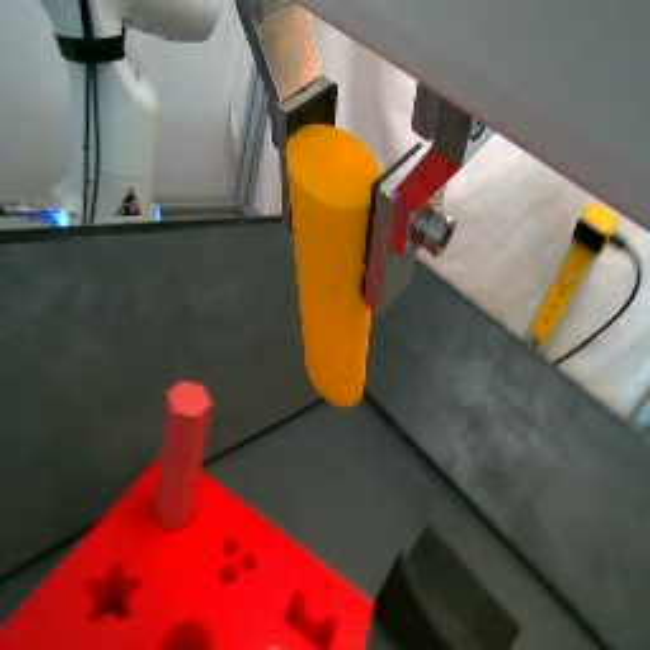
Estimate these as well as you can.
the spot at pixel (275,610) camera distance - 33 cm
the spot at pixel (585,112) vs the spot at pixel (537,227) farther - the spot at pixel (537,227)
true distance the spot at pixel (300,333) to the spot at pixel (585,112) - 53 cm
